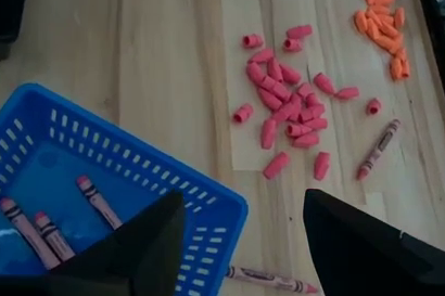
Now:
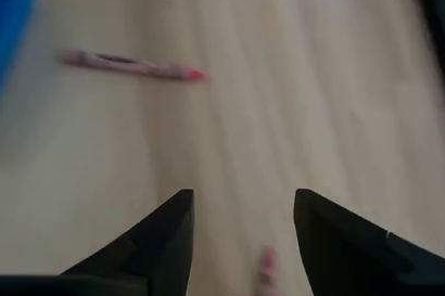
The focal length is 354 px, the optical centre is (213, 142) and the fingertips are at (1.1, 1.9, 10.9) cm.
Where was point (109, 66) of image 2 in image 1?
[248, 280]
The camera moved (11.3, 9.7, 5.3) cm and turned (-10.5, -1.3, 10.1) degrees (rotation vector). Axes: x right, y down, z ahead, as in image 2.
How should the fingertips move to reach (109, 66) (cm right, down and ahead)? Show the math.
In image 1: (248, 280)
Lens distortion: small
Without the rotation = (248, 280) rotated by (10.5, 1.3, -10.1) degrees = (271, 202)
Shift in x = 271 - 109 = 162 px
Pixels from centre = 271 - 213 = 58 px
Depth = (focal length · move right - pixels from centre · move ahead) / shift = (354 · 11.3 - 58 · 5.3) / 162 = (4000.2 - 307.4) / 162 = 3692.8 / 162 = 22.8 cm
Right of the camera = (x - centre x) · depth / focal length = (109 - 213) · 22.8 / 354 = -6.7 cm
Down from the camera = (y - centre y) · depth / focal length = (66 - 142) · 22.8 / 354 = -4.9 cm
Offset = (right, down, depth) - fingertips = (-6.7, -4.9, 22.8) - (1.1, 1.9, 10.9) = (-7.8, -6.8, 11.9) cm
If I closed now, would that point be between the fingertips? no
